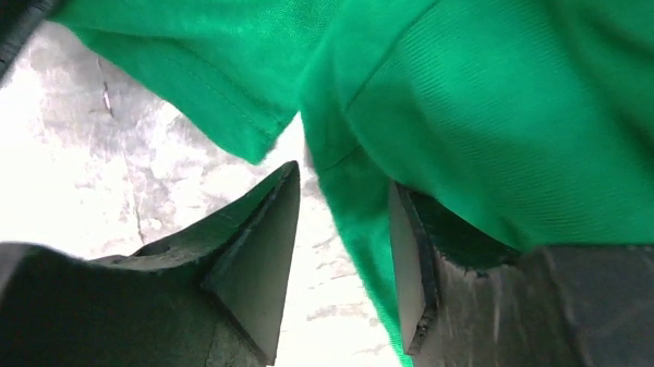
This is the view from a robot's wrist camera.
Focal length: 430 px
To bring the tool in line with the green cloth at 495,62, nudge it right.
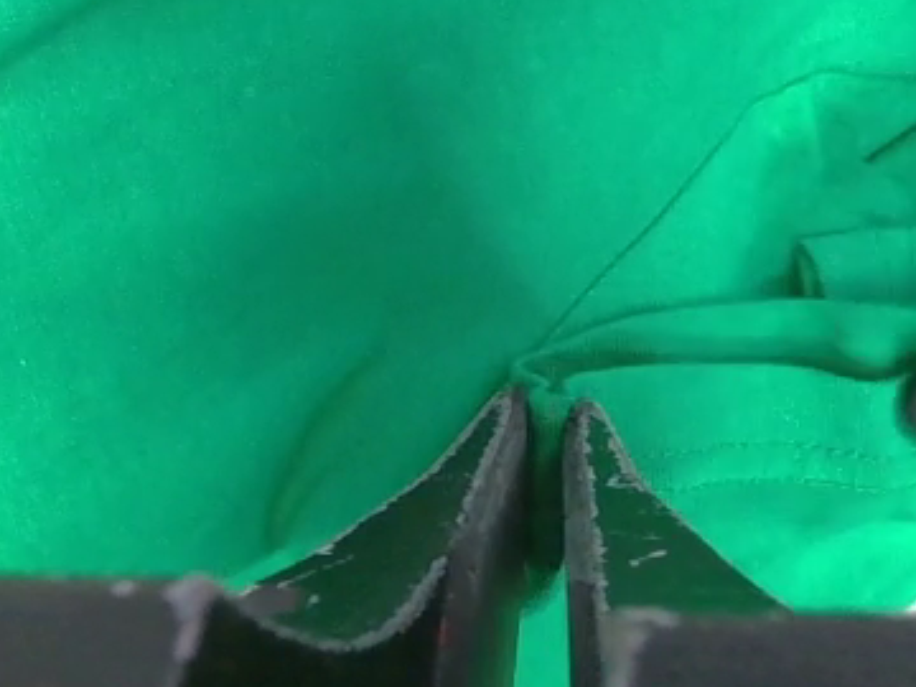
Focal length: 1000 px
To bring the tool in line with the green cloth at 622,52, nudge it right.
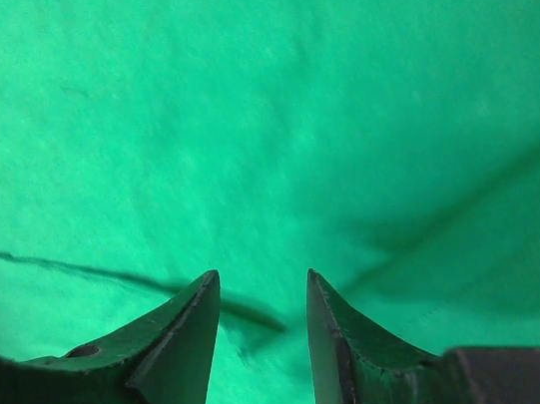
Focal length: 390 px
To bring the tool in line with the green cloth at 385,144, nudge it right.
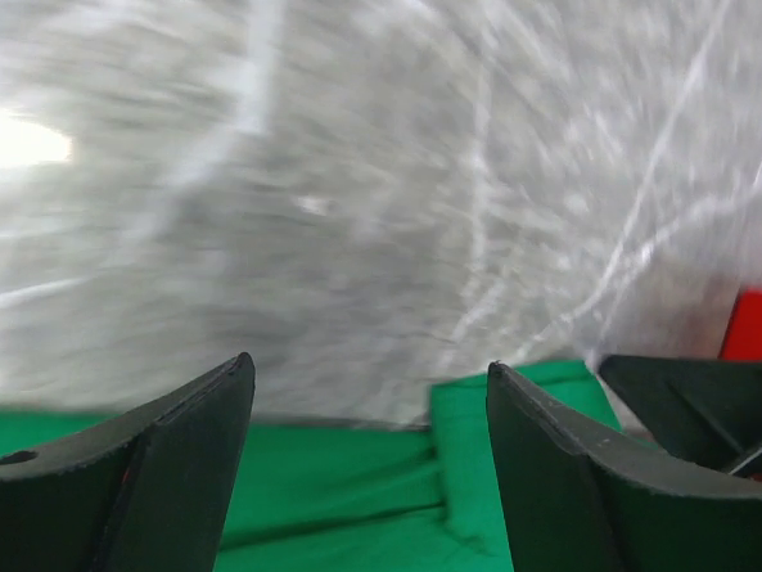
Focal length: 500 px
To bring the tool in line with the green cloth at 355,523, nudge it left.
